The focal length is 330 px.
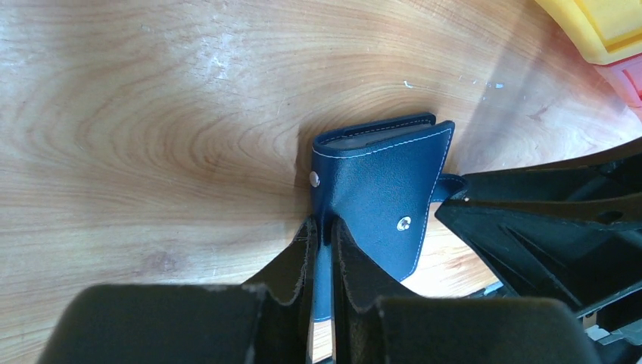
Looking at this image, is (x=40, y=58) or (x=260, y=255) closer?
(x=40, y=58)

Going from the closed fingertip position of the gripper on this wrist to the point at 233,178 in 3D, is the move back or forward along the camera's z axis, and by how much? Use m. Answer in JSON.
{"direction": "back", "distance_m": 0.029}

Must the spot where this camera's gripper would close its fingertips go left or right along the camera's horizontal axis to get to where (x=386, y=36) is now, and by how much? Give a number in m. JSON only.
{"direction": "right", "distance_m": 0.025}

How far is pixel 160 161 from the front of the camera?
0.103 metres

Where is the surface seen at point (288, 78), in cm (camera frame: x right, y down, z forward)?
(-1.3, -3.7, 11.4)

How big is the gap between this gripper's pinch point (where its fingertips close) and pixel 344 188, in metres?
0.023

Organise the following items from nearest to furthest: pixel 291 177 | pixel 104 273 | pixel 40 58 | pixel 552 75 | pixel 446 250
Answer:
1. pixel 40 58
2. pixel 104 273
3. pixel 291 177
4. pixel 552 75
5. pixel 446 250

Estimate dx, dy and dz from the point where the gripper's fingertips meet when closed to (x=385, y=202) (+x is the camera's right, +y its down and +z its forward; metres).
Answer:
(0.029, -0.009, 0.007)

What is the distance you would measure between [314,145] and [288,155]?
1.1 cm

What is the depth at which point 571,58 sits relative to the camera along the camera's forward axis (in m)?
0.226

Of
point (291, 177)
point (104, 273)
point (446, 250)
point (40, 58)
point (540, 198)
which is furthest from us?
point (446, 250)

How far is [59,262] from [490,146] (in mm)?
236

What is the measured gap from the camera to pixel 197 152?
10.8 cm

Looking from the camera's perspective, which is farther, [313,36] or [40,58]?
[313,36]

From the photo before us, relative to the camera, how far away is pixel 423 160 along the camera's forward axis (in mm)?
156

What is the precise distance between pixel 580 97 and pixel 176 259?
321 mm

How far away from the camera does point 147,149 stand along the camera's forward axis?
99 millimetres

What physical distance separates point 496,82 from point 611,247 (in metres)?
0.102

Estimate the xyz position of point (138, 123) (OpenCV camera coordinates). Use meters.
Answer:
(-0.054, -0.018, 0.094)

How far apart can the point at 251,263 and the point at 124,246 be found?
5.4 centimetres

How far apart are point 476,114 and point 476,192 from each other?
49mm

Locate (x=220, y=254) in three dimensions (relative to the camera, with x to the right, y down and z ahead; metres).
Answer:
(-0.044, 0.029, 0.135)

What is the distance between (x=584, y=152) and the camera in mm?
349

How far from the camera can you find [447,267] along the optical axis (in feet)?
0.940

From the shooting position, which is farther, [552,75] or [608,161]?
[552,75]

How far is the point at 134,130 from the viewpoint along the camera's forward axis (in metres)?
0.094

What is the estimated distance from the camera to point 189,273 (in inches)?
5.15
